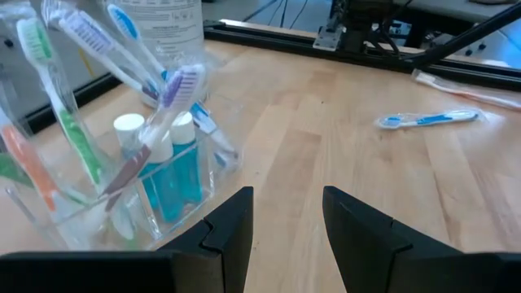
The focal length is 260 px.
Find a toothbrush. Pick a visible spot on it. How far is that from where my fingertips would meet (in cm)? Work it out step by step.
Where the fingertips would meet: at (287, 195), depth: about 11.0 cm
Toothbrush: at (37, 47), depth: about 17.8 cm
Ahead = object depth - fingertip depth = 17.8 - 11.0 = 6.8 cm
Right of the fingertips: about -16.3 cm
Down from the fingertips: about -8.8 cm
Straight-line distance = sqrt(ahead^2 + right^2 + down^2) = sqrt(6.8^2 + (-16.3)^2 + (-8.8)^2) = 19.7 cm
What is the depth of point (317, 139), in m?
0.354
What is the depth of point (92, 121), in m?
0.360
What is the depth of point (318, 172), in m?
0.305
